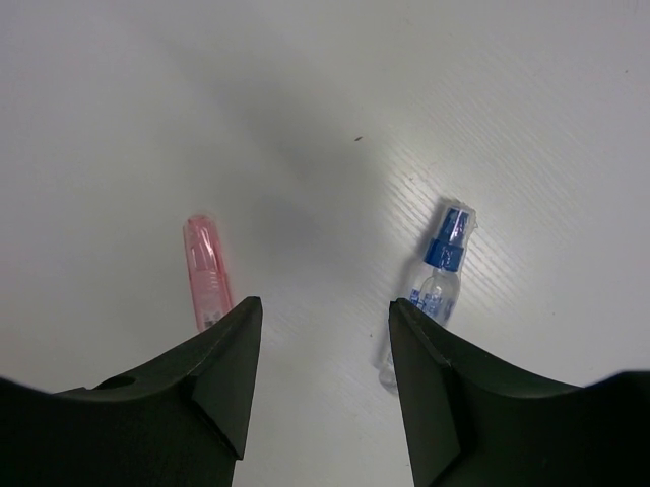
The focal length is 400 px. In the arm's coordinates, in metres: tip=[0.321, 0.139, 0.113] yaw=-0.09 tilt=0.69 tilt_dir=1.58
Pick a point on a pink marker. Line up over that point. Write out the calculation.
Pink marker: pixel (205, 269)
Where the gripper would land: (341, 248)
Error right in the image ≈ -0.093 m
Error up in the image ≈ -0.014 m
Image right, in the arm's axes = (cos(yaw), sin(yaw)) = (cos(-0.09), sin(-0.09)) = (0.996, -0.090)
Image up, in the arm's axes = (-sin(yaw), cos(yaw)) = (0.090, 0.996)
Move = error right × image right + error up × image up = -0.093 × (0.996, -0.090) + (-0.014) × (0.090, 0.996) = (-0.094, -0.006) m
Target = tip + move = (0.321, 0.139) + (-0.094, -0.006) = (0.227, 0.133) m
Length of the move = √((-0.094)² + (-0.006)²) = 0.094 m
Lined up before the move (within 0.02 m)? 0.094 ≥ 0.02, so no
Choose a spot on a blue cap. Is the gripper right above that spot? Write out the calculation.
Blue cap: pixel (444, 254)
Where the gripper would land: (341, 248)
Error right in the image ≈ 0.065 m
Error up in the image ≈ 0.000 m
Image right, in the arm's axes = (cos(yaw), sin(yaw)) = (cos(-0.09), sin(-0.09)) = (0.996, -0.090)
Image up, in the arm's axes = (-sin(yaw), cos(yaw)) = (0.090, 0.996)
Move = error right × image right + error up × image up = 0.065 × (0.996, -0.090) + 0.000 × (0.090, 0.996) = (0.065, -0.006) m
Target = tip + move = (0.321, 0.139) + (0.065, -0.006) = (0.386, 0.133) m
Length of the move = √(0.065² + (-0.006)²) = 0.065 m
Lined up (within 0.02 m)? 0.065 ≥ 0.02, so no
